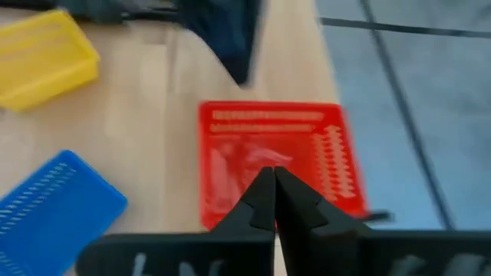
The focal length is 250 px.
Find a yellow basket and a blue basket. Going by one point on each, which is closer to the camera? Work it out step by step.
Yellow basket: at (48, 54), depth ≈ 42.5 cm
Blue basket: at (60, 210), depth ≈ 34.6 cm
Compare the depths: 34.6 < 42.5
Closer: blue basket
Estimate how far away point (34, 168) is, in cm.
35.9
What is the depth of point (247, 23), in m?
0.20
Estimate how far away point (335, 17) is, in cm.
184.9
